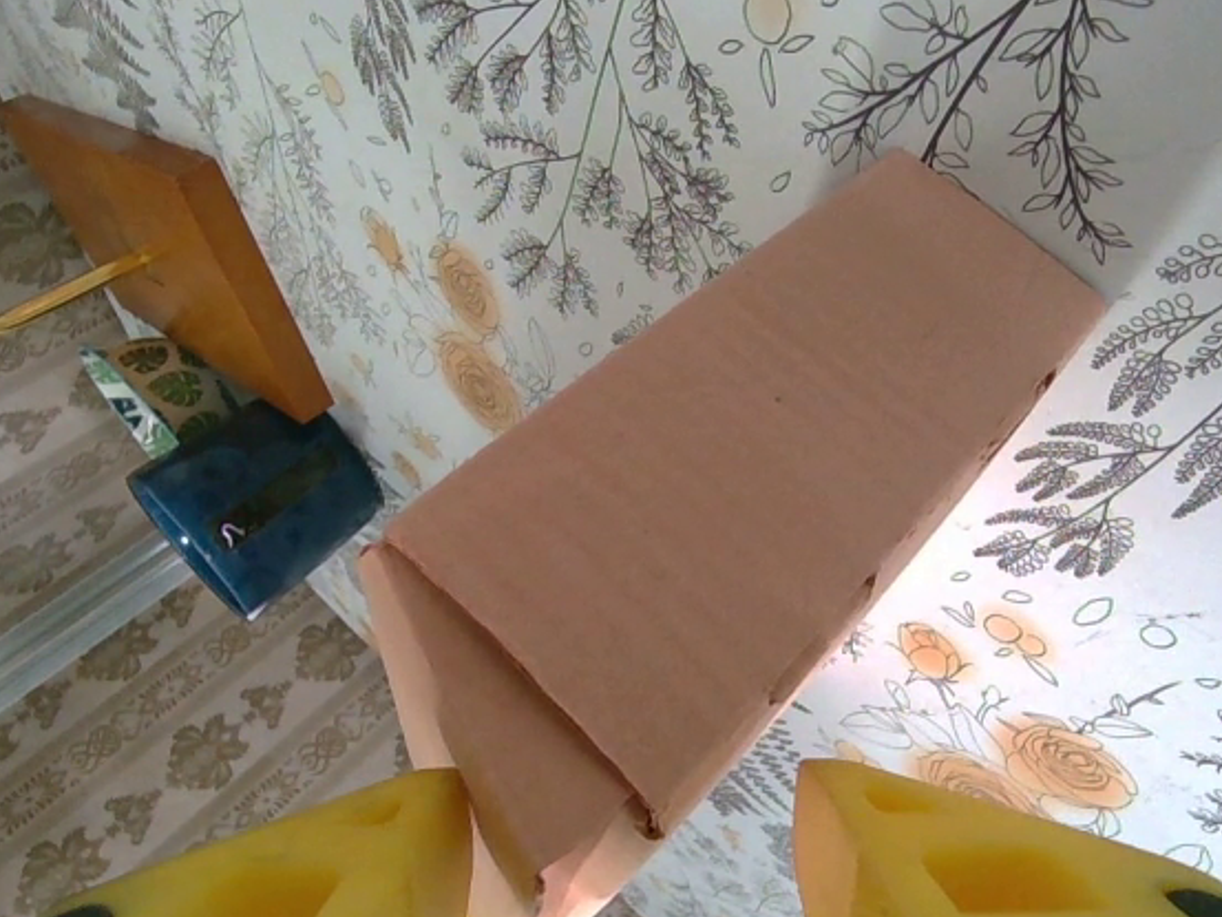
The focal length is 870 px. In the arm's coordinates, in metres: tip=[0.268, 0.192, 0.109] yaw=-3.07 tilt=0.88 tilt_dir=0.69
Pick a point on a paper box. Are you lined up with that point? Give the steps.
Paper box: pixel (615, 593)
Spot straight below the gripper: (1056, 347)
Offset right in the image ≈ -0.009 m
Offset up in the image ≈ 0.024 m (as if seen from straight overhead; perspective puts the point's pixel below the landing spot)
Image right, in the arm's axes = (cos(yaw), sin(yaw)) = (cos(-3.07), sin(-3.07)) = (-0.997, -0.072)
Image up, in the arm's axes = (-sin(yaw), cos(yaw)) = (0.072, -0.997)
Move = offset right × image right + offset up × image up = -0.009 × (-0.997, -0.072) + 0.024 × (0.072, -0.997) = (0.011, -0.023) m
Goal = tip + move = (0.268, 0.192) + (0.011, -0.023) = (0.279, 0.169) m
Length of the move = √(0.011² + (-0.023)²) = 0.025 m
Lined up (within 0.02 m)? 0.025 ≥ 0.02, so no
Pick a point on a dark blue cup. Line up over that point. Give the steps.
Dark blue cup: pixel (261, 493)
Spot straight below the gripper: (1056, 347)
Offset right in the image ≈ -0.260 m
Offset up in the image ≈ -0.208 m
Image right, in the arm's axes = (cos(yaw), sin(yaw)) = (cos(-3.07), sin(-3.07)) = (-0.997, -0.072)
Image up, in the arm's axes = (-sin(yaw), cos(yaw)) = (0.072, -0.997)
Move = offset right × image right + offset up × image up = -0.260 × (-0.997, -0.072) + (-0.208) × (0.072, -0.997) = (0.244, 0.226) m
Goal = tip + move = (0.268, 0.192) + (0.244, 0.226) = (0.512, 0.418) m
Length of the move = √(0.244² + 0.226²) = 0.333 m
Lined up before the move (within 0.02 m)? 0.333 ≥ 0.02, so no
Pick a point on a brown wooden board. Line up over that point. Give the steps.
Brown wooden board: pixel (129, 191)
Spot straight below the gripper: (1056, 347)
Offset right in the image ≈ -0.354 m
Offset up in the image ≈ -0.111 m (as if seen from straight overhead; perspective puts the point's pixel above the landing spot)
Image right, in the arm's axes = (cos(yaw), sin(yaw)) = (cos(-3.07), sin(-3.07)) = (-0.997, -0.072)
Image up, in the arm's axes = (-sin(yaw), cos(yaw)) = (0.072, -0.997)
Move = offset right × image right + offset up × image up = -0.354 × (-0.997, -0.072) + (-0.111) × (0.072, -0.997) = (0.345, 0.136) m
Goal = tip + move = (0.268, 0.192) + (0.345, 0.136) = (0.613, 0.328) m
Length of the move = √(0.345² + 0.136²) = 0.371 m
Lined up before the move (within 0.02 m)? 0.371 ≥ 0.02, so no
